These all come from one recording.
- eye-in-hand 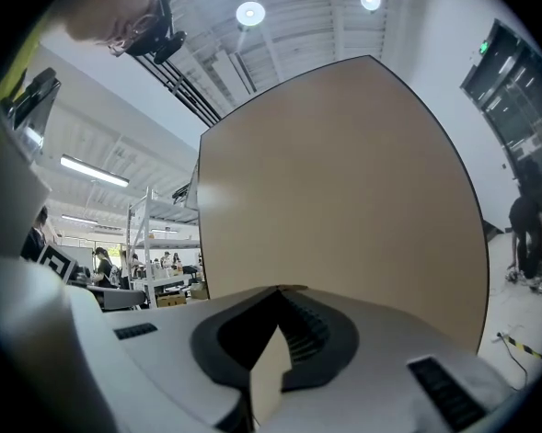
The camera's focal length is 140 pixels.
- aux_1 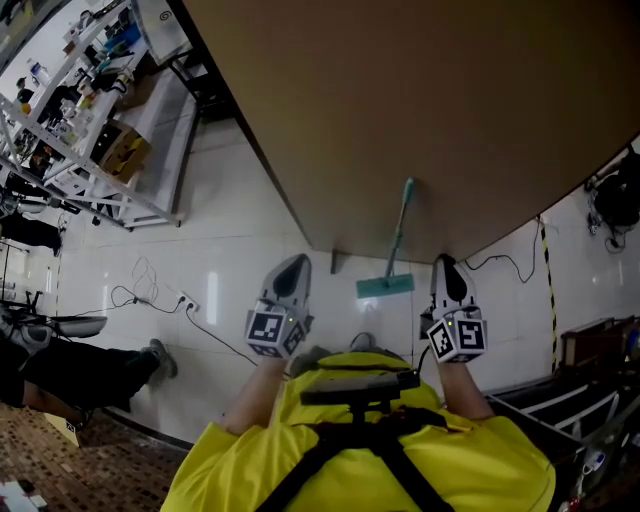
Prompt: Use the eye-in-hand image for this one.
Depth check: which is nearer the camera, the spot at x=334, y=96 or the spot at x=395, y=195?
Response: The spot at x=395, y=195 is in front.

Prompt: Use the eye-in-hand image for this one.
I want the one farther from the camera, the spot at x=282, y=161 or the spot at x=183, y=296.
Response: I'd go with the spot at x=183, y=296.

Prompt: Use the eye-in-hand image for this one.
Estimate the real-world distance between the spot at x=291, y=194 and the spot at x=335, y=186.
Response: Somewhere around 115 millimetres.

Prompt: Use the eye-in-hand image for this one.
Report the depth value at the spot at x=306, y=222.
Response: I'd estimate 335 millimetres.

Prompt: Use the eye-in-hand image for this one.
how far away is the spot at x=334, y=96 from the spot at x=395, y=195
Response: 358 millimetres or so.

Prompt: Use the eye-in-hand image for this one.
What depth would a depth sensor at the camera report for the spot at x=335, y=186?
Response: I'd say 312 millimetres.

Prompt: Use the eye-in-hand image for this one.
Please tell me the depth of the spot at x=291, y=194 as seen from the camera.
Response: I'd estimate 364 millimetres.

